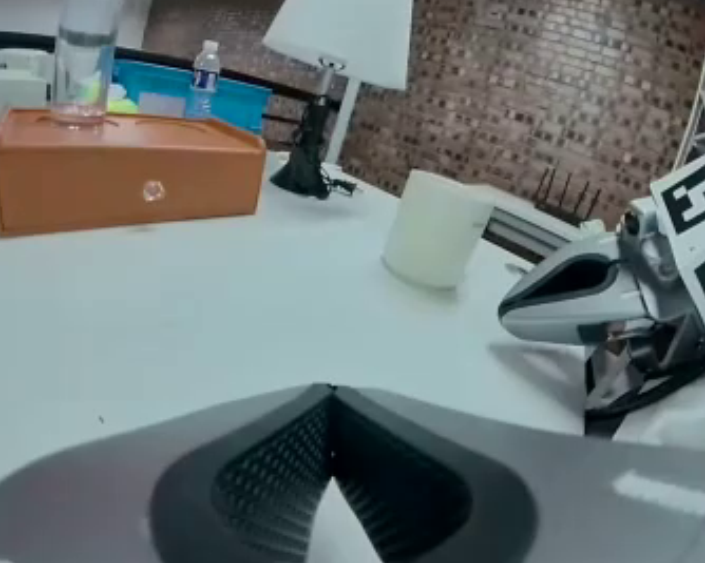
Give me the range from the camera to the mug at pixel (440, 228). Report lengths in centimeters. 27.9 centimeters.
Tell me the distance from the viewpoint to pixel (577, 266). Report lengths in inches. 9.0 inches.
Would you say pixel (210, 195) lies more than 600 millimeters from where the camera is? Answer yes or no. No.
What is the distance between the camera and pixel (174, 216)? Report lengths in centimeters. 26.3 centimeters.
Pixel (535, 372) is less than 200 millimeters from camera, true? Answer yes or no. No.
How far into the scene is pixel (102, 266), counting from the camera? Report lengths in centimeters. 18.2 centimeters.
